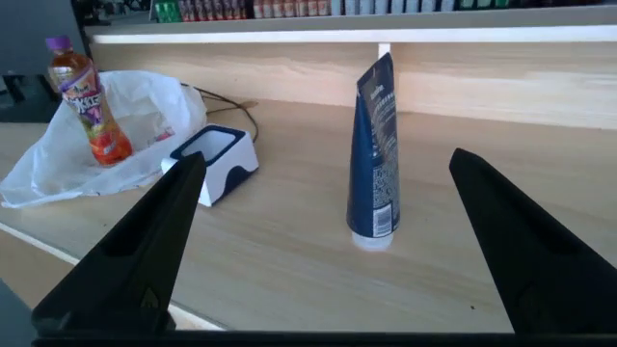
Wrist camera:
Is pixel (560,304) nearer to the point the photo was taken from than pixel (169,33)?
A. No B. Yes
B
Checking: how far is pixel (406,144) from my camera right now?
A. 528 millimeters B. 1112 millimeters
A
Which one's nearer, pixel (94,115) or pixel (355,311)?
A. pixel (355,311) B. pixel (94,115)
A
